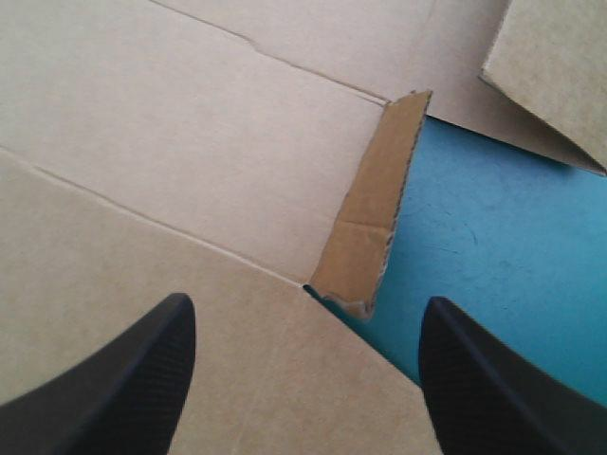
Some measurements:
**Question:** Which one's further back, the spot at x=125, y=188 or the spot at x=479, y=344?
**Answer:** spot at x=125, y=188

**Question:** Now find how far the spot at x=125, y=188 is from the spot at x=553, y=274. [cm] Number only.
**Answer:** 22.0

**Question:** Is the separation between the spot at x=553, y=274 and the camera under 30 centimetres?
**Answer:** yes

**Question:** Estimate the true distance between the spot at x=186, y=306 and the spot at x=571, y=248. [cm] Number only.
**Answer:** 19.4

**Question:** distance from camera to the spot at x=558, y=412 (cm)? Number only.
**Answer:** 7.1

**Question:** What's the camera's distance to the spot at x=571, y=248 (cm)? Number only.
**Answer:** 22.6

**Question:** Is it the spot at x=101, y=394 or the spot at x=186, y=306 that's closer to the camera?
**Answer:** spot at x=101, y=394

